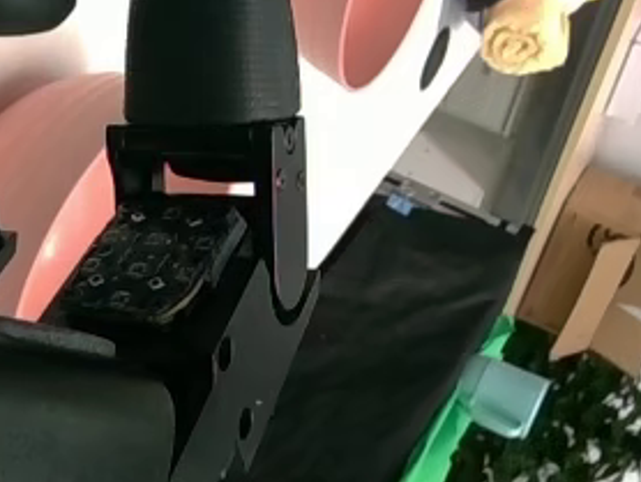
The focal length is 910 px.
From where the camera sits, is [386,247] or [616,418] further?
[616,418]

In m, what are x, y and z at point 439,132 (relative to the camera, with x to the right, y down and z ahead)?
(0.244, -0.229, 1.949)

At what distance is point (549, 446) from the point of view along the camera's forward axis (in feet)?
12.653

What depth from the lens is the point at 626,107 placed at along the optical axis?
2140 mm

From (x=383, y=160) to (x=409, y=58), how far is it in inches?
4.52

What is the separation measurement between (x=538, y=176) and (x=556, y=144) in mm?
83

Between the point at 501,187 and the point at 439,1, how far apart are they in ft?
4.224

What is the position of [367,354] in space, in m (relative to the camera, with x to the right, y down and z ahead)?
(0.052, 0.131, 1.098)

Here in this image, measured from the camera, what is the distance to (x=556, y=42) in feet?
2.289

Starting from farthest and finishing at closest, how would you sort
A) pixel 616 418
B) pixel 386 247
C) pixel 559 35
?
pixel 616 418 → pixel 386 247 → pixel 559 35

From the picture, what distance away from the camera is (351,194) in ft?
2.458

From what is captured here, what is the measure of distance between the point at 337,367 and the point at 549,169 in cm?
96.0

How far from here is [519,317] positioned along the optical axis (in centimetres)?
228.2

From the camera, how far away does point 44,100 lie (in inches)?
11.16

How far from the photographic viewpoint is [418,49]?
0.720 m

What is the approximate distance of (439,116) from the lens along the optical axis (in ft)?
6.351

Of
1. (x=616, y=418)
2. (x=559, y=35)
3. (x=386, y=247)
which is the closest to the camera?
(x=559, y=35)

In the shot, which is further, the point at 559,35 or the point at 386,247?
the point at 386,247

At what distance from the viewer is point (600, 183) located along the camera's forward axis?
2197 mm

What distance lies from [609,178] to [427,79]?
151.6 cm

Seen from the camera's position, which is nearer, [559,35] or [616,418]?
[559,35]

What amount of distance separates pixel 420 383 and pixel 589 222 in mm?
1149

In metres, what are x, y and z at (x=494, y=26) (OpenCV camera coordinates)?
(0.129, -0.162, 0.696)
